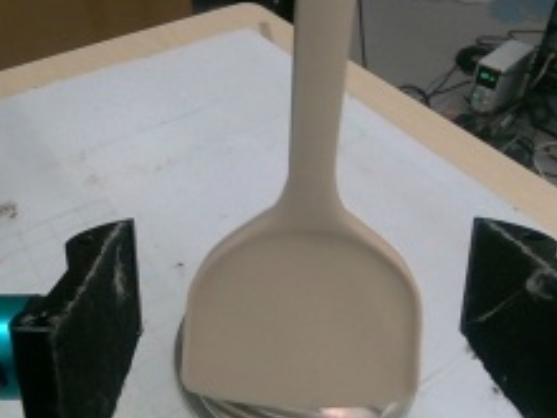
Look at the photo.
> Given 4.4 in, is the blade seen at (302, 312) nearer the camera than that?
no
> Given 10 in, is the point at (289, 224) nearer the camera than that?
yes
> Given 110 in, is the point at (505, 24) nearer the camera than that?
yes
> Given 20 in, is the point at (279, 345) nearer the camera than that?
yes
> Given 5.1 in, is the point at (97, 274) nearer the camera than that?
yes
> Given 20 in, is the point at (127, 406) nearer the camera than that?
yes
